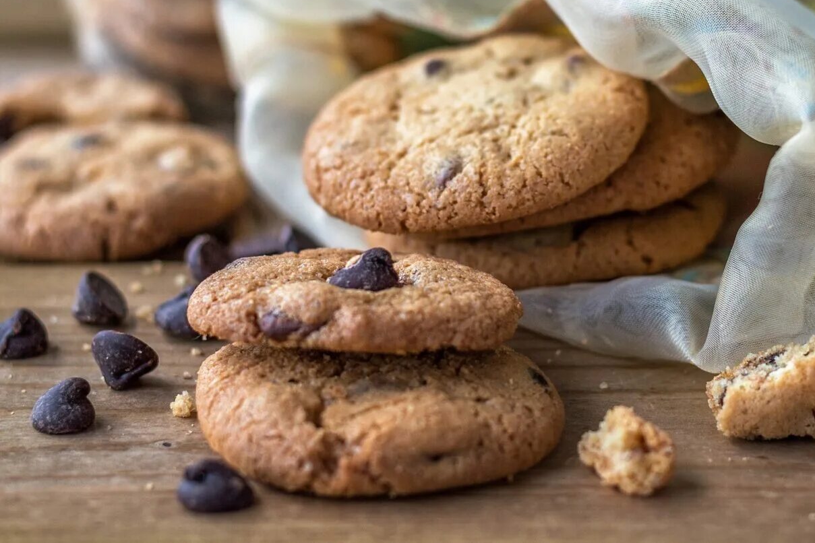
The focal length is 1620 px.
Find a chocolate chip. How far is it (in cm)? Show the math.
Pixel: (272, 243)
Opposite edges: (230, 249), (311, 238)
Size in pixels = sqrt((311 - 230)^2 + (249 - 238)^2) = 82 px
Real size: about 1.6 cm
Depth = focal length * real size / size in pixels = 1620 * 1.6 / 82 = 31.6 cm
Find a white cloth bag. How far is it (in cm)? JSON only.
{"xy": [633, 17], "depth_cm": 28.1}
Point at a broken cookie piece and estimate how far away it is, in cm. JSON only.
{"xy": [778, 393], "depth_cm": 24.7}
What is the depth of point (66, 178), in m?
0.333
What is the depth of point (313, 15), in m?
0.349
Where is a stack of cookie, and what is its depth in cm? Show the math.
Pixel: (520, 164)
Opposite edges: (309, 139), (716, 189)
Size in pixels = sqrt((716 - 309)^2 + (189 - 139)^2) = 410 px
Real size: about 7.2 cm
Depth = focal length * real size / size in pixels = 1620 * 7.2 / 410 = 28.4 cm
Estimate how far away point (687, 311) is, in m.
0.272
